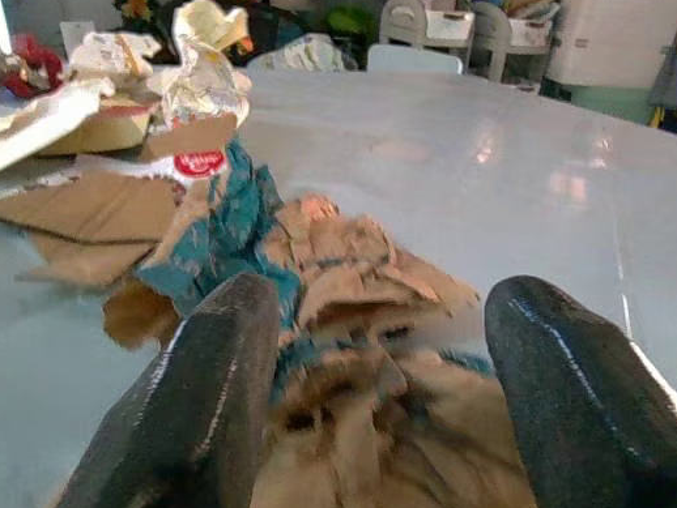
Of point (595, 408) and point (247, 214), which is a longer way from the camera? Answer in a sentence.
Point (247, 214) is the more distant one.
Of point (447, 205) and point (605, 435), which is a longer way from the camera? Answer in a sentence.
Point (447, 205) is the more distant one.
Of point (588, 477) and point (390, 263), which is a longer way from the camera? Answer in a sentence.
Point (390, 263) is the more distant one.
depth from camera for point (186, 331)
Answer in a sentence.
The depth is 7.5 cm.
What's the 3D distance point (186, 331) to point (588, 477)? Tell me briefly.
roughly 5.6 cm
